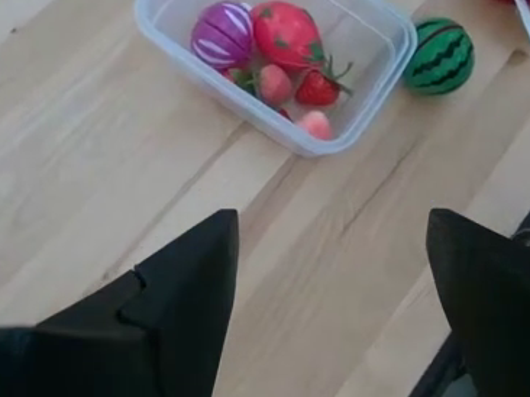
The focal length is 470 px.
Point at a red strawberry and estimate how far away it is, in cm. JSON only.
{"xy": [277, 89], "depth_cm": 36.6}
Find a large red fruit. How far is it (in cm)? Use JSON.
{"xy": [285, 32], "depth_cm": 35.3}
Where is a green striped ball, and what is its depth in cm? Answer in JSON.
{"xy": [440, 65], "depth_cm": 35.9}
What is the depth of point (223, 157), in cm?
37.3
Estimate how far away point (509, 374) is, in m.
0.074
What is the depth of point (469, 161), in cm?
40.0
